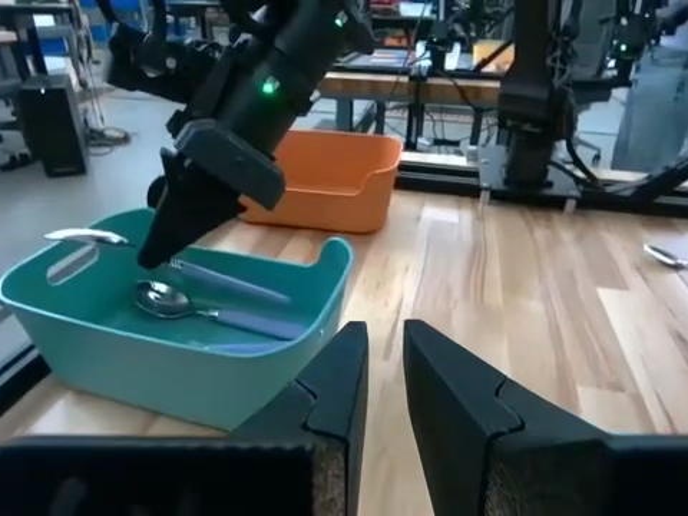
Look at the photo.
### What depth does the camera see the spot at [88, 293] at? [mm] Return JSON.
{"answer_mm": 349}

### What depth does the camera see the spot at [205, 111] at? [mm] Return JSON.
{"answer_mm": 270}

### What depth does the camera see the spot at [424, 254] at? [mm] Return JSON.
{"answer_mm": 491}

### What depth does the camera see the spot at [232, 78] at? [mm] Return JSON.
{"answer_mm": 274}

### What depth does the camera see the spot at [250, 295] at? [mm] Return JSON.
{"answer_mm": 380}

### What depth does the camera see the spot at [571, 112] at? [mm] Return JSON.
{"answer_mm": 549}

